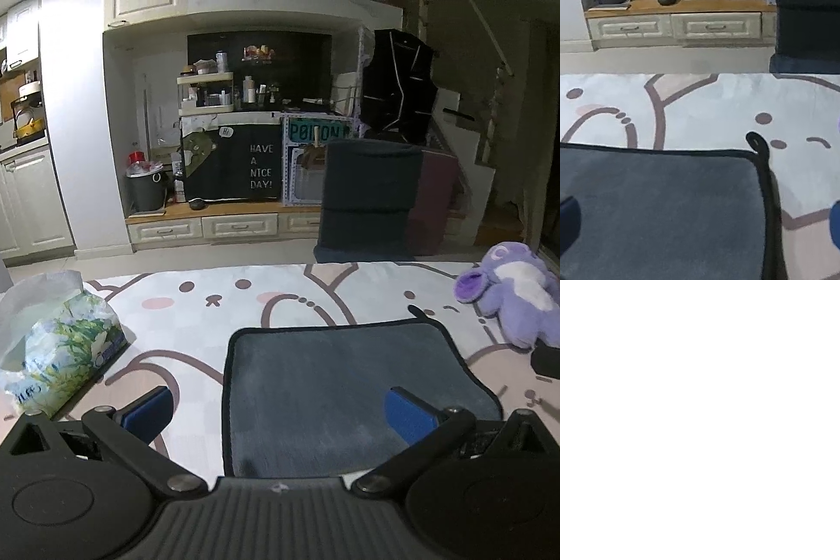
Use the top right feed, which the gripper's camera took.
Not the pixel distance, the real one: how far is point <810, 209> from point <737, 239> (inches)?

3.1 in

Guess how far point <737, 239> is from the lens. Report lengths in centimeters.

31.0 cm

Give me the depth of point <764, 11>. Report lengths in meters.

1.900 m

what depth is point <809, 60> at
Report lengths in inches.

44.1 in

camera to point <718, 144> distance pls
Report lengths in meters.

0.417 m

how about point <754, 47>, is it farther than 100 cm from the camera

yes

